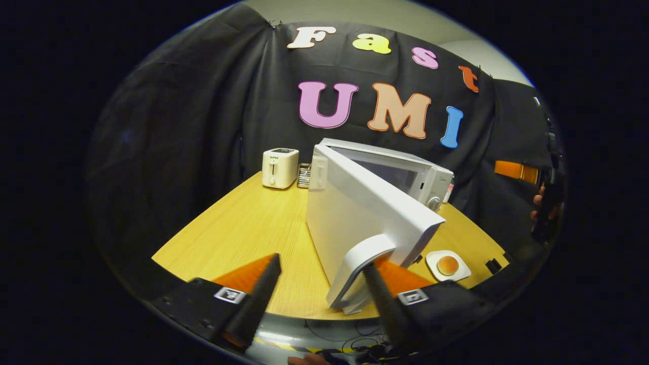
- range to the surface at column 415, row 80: 61.4 centimetres
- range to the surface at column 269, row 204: 53.7 centimetres
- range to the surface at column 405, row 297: 6.2 centimetres
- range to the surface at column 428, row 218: 10.4 centimetres
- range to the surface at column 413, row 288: 7.3 centimetres
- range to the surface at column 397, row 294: 7.1 centimetres
